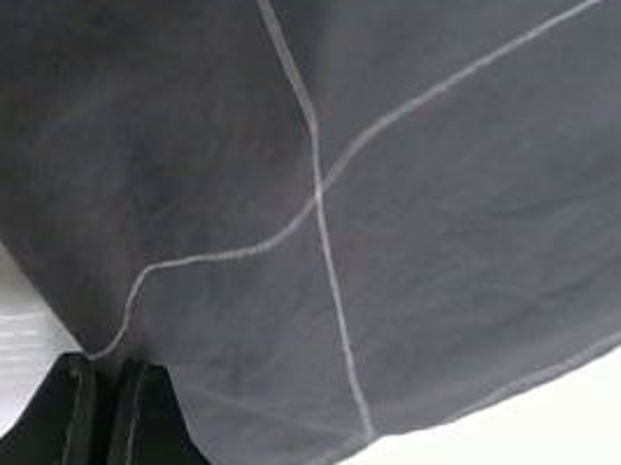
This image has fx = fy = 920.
The point at (x=105, y=301) vs the point at (x=454, y=187), which is nearer the lens?
The point at (x=105, y=301).

Of the two, the point at (x=617, y=301) and the point at (x=387, y=259), which one is farther back?
The point at (x=617, y=301).

Please compute the straight-line distance between the point at (x=617, y=301) and the point at (x=336, y=136). No need to be exact.
11 centimeters.

